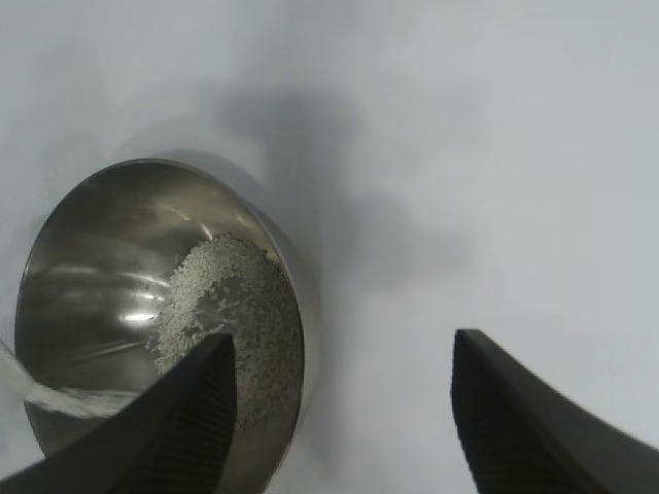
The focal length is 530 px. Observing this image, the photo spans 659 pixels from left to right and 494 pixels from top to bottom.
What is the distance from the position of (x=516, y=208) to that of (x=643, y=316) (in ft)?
0.270

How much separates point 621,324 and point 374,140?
0.556 feet

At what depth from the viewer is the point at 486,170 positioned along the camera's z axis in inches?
11.93

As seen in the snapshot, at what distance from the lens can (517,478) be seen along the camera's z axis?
85 mm

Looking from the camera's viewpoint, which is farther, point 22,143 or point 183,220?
point 22,143

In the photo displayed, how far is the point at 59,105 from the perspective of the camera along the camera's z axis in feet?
1.374

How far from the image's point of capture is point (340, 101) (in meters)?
0.337

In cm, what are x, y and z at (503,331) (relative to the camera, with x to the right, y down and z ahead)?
(9.3, 5.3, 29.1)

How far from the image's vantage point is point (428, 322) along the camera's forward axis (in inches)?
12.03

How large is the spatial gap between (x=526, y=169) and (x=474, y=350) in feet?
0.705

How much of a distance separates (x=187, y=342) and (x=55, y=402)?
0.270 ft

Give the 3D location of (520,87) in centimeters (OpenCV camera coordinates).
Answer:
(10.6, -8.3, 30.1)

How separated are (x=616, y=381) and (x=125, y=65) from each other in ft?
1.257

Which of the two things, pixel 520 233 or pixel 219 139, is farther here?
pixel 219 139

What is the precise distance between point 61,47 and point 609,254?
0.421 meters

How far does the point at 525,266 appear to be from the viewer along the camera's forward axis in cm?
29.1

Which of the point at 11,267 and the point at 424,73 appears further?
the point at 11,267

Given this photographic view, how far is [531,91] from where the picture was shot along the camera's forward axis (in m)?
0.299

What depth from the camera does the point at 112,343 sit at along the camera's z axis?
0.332 metres

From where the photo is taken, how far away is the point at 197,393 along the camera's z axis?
0.093 metres

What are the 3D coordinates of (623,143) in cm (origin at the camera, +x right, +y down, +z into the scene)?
(15.3, -4.8, 28.0)
